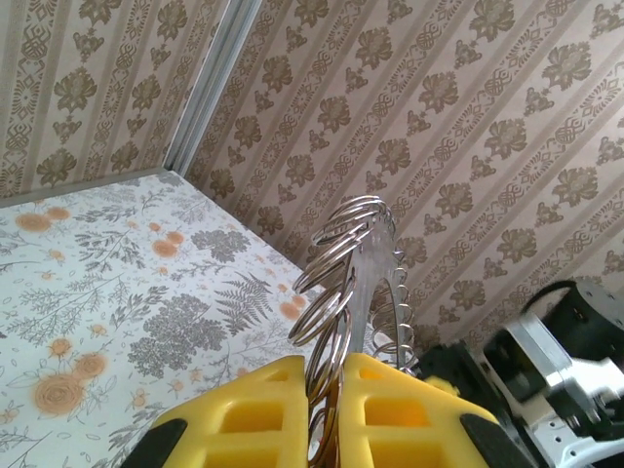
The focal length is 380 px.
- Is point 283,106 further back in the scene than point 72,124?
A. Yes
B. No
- A.
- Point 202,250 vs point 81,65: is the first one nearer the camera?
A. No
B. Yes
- A.
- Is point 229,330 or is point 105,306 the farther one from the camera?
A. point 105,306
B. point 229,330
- B.
